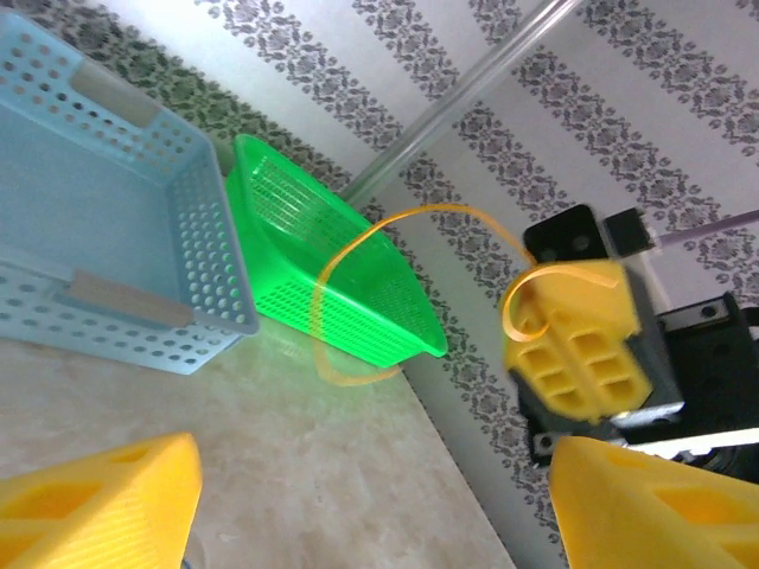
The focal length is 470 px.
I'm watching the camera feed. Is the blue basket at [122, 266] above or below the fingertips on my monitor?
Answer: The blue basket at [122, 266] appears above the fingertips in the picture.
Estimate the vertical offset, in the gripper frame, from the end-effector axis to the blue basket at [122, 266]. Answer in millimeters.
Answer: It's 93mm down.
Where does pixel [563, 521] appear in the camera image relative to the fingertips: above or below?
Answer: Pixel [563, 521] appears below the fingertips in the camera image.
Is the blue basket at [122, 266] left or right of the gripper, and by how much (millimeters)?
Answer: I'd say 227mm left.
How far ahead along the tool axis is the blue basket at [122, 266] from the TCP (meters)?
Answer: Approx. 0.313m.
